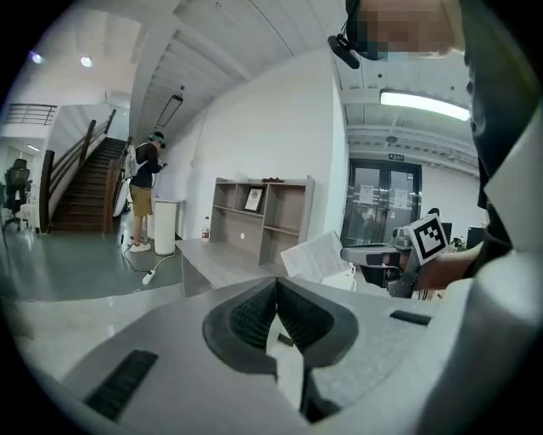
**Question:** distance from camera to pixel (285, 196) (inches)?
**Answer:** 34.5 inches

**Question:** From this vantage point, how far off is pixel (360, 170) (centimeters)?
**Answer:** 276.0 centimeters

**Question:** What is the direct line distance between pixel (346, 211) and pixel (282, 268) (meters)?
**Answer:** 2.817 meters

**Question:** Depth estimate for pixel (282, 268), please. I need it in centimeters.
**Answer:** 82.4 centimeters

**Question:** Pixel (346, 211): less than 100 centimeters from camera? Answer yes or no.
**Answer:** no

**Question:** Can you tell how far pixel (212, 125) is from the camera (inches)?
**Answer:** 58.8 inches

